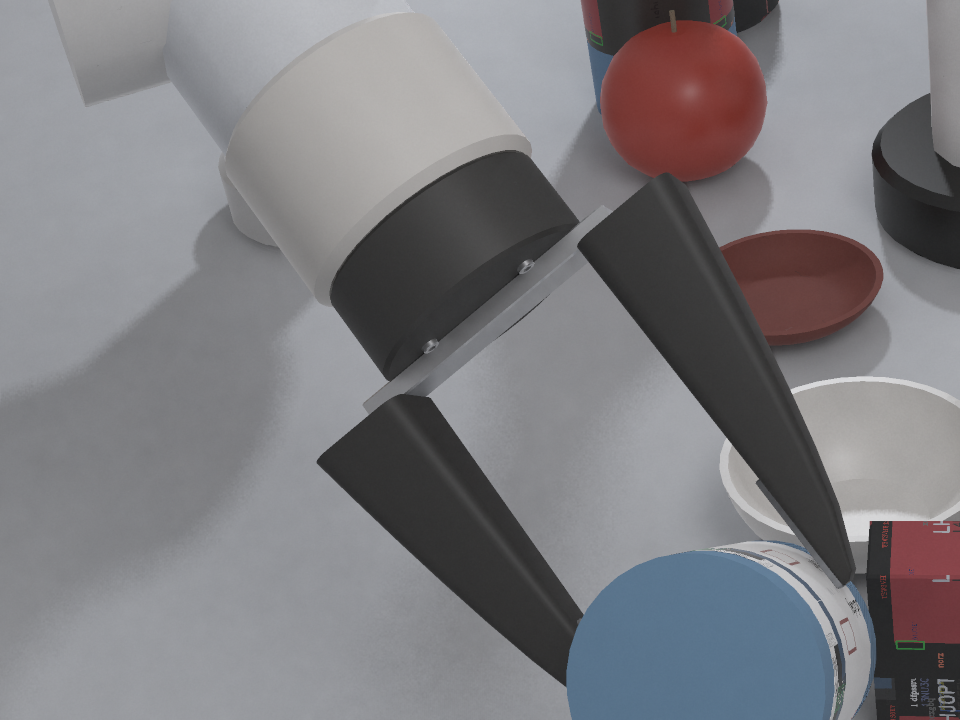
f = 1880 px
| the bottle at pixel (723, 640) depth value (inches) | 16.4 |
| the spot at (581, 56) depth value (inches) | 40.9 |
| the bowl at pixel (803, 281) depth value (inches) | 31.7 |
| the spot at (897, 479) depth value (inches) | 26.9 |
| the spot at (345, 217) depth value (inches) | 19.4 |
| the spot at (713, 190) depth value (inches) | 35.1 |
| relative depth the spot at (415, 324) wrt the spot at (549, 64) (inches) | -21.6 |
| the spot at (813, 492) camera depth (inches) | 18.8 |
